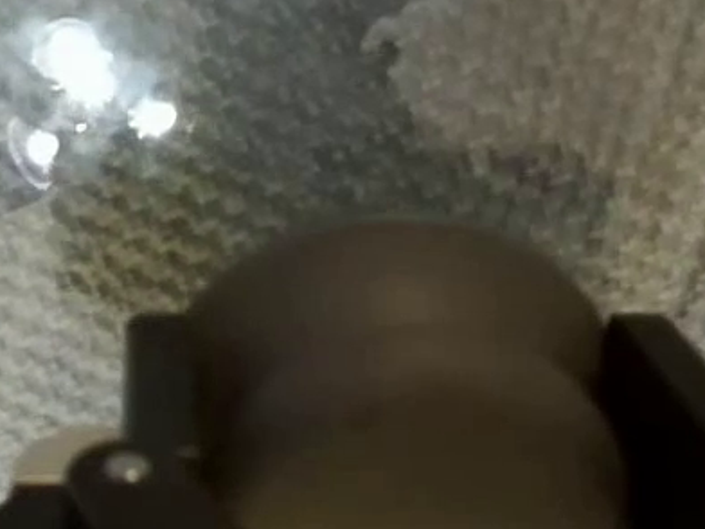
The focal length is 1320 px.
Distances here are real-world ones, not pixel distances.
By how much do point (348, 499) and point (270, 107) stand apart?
0.06m

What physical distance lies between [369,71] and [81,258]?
0.167ft

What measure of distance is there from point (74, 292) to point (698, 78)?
9.6 cm

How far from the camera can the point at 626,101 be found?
197mm

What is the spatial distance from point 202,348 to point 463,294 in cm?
3.2

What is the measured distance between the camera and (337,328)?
15.6 cm

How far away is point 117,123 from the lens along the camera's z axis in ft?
0.62

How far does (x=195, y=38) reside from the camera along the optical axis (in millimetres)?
185

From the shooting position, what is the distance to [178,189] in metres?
0.19

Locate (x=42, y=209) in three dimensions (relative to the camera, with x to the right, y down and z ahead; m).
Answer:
(-0.046, -0.008, 0.193)

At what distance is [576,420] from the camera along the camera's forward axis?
0.504ft

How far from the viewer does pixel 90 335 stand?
202 millimetres

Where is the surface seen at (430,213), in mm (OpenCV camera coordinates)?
(11, -8, 201)

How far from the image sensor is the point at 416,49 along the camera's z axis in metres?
0.19

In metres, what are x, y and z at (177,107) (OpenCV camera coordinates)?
(-0.025, -0.023, 0.189)

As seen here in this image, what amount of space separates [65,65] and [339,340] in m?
0.06

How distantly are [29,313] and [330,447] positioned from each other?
0.226ft

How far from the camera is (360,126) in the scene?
0.636 ft
